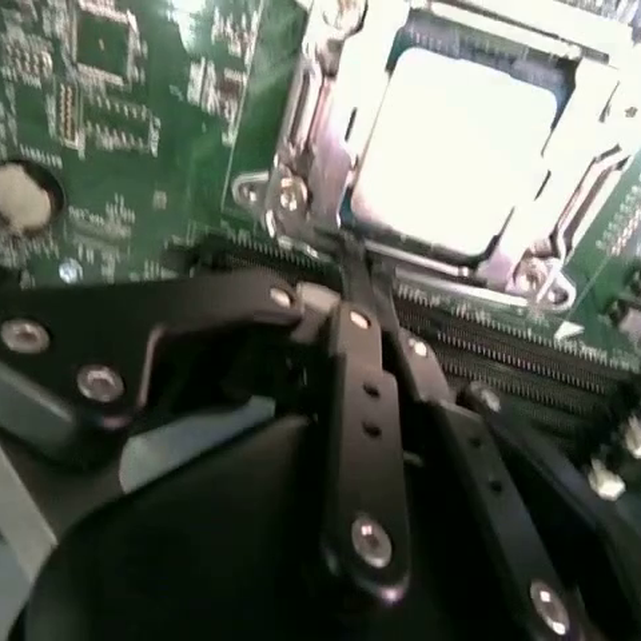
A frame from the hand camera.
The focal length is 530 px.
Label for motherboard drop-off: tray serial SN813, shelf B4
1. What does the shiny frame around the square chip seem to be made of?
Metal
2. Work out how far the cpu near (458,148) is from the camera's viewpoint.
12.8 centimeters, roughly.
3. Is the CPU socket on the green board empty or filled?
The socket is filled, with a bright square chip sitting in it.
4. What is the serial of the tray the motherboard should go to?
SN813
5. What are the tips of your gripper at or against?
The near edge of the CPU socket
